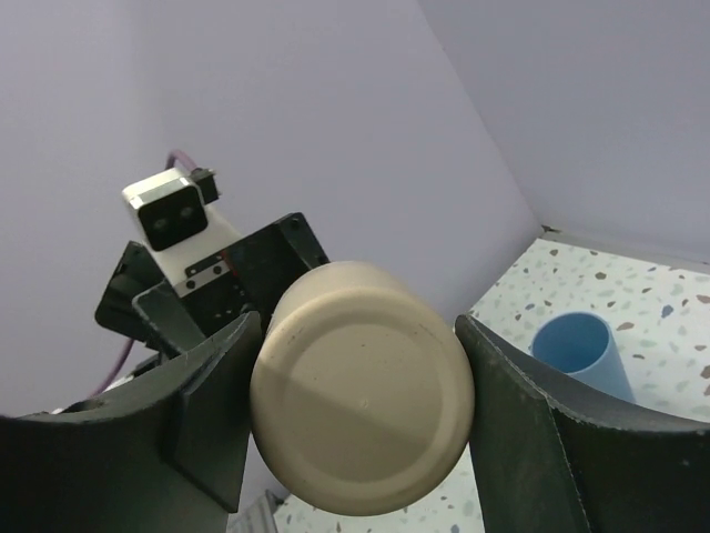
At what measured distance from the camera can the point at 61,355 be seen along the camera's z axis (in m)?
0.607

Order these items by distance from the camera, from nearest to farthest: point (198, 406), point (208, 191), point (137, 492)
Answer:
point (137, 492)
point (198, 406)
point (208, 191)

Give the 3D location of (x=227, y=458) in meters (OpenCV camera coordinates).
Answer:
(-0.033, 0.045, 0.105)

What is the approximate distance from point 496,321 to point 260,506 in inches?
21.06

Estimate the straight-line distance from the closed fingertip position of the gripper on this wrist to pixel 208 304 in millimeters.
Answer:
168

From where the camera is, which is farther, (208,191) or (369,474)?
(208,191)

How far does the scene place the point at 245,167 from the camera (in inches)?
25.27

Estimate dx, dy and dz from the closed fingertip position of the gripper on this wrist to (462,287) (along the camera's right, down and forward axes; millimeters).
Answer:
(192, 9, 695)

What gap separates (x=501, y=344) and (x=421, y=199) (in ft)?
2.208

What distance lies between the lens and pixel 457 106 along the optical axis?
0.749 m

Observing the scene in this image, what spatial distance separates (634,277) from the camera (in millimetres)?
643

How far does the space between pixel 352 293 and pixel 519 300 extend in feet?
2.300

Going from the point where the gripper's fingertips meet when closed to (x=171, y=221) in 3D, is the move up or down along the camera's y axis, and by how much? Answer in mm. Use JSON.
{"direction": "up", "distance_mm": 51}

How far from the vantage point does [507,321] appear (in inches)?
29.08

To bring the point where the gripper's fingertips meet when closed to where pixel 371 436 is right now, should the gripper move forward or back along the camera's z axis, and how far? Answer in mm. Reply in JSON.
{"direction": "back", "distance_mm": 36}

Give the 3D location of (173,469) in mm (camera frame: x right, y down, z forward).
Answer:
(-33, 34, 76)

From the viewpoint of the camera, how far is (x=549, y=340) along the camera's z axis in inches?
20.38

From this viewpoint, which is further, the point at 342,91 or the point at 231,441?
the point at 342,91

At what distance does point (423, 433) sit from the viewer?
0.114m

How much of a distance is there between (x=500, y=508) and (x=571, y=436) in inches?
1.71

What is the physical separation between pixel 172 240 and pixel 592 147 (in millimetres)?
583

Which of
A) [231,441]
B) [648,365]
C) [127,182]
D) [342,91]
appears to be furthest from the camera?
[342,91]

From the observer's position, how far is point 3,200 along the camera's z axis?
53.5 centimetres

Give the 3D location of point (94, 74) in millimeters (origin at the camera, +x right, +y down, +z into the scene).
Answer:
(-337, -248, 540)

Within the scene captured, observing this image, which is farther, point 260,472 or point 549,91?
point 260,472

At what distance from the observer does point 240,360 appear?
0.376 feet

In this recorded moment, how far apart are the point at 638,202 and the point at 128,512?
2.367 ft
